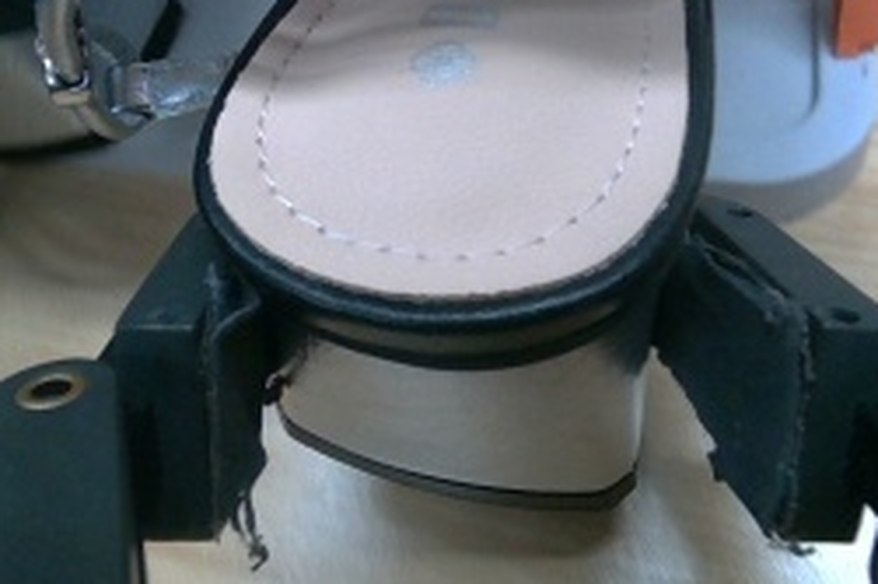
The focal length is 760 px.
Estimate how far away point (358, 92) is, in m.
0.086
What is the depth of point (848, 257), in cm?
12.6
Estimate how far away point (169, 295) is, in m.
0.071
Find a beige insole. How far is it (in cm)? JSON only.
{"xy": [452, 113], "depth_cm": 8.1}
